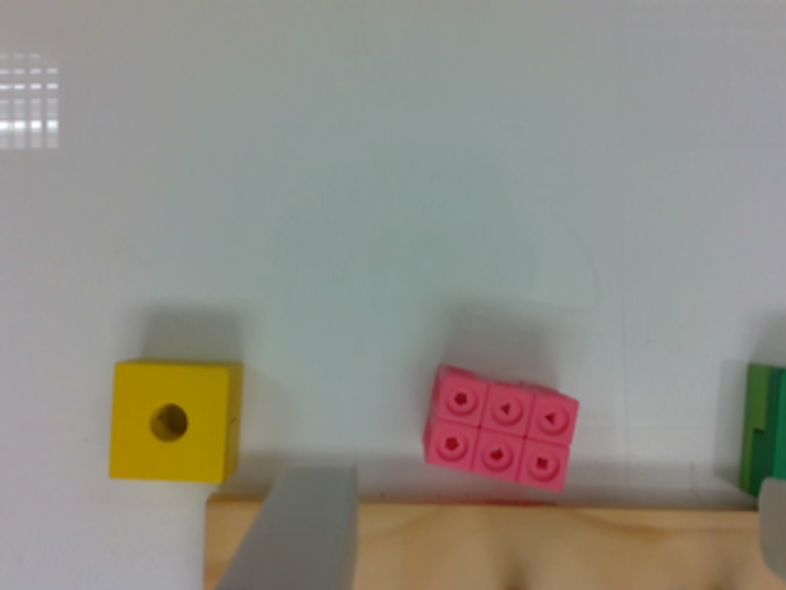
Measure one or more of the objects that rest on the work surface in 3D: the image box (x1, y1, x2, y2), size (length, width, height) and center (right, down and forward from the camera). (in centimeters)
pink block: [432, 366, 489, 425], [2.1, 2.1, 3.7], [2.9, 4.4, 33.8] cm
yellow cube block: [111, 361, 243, 482], [5.2, 5.1, 2.8], [-9.5, 5.5, 34.2] cm

